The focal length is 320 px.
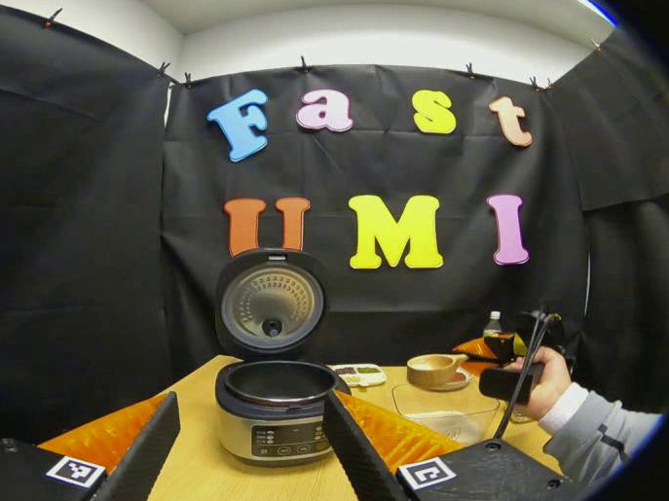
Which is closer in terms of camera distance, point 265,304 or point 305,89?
point 265,304

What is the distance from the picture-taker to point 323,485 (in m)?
0.358

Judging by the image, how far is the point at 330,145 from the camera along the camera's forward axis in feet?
3.860

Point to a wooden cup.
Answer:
(433, 368)

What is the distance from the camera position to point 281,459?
38.8 centimetres

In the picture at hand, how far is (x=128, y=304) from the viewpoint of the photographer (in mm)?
893

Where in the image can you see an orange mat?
(392, 434)

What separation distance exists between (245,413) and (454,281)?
3.090ft

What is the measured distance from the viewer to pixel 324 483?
1.195 ft

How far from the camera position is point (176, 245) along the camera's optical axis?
3.469 feet

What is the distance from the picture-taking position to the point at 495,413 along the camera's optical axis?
573mm

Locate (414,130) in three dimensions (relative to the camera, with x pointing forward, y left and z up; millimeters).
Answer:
(1173, -354, 553)

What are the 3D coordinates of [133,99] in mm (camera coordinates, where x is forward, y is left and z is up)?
(888, 738, 696)

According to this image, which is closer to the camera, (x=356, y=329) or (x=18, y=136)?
(x=18, y=136)

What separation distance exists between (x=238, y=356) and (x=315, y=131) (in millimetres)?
1008

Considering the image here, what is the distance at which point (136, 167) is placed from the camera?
945mm

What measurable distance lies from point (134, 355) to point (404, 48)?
2004mm

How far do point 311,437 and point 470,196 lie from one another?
1107 millimetres

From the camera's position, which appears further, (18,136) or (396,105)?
(396,105)

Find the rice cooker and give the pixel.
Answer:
[274,414]
